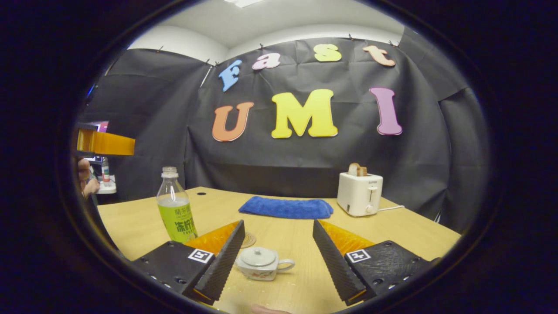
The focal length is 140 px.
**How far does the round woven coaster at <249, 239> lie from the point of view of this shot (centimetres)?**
roughly 30.6 cm

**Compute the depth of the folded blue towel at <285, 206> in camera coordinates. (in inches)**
roughly 21.0 in

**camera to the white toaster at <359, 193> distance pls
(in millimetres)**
roughly 403 mm

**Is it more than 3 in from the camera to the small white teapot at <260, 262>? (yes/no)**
yes

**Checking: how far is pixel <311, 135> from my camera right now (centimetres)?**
roughly 66.1 cm

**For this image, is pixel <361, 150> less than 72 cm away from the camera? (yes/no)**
yes

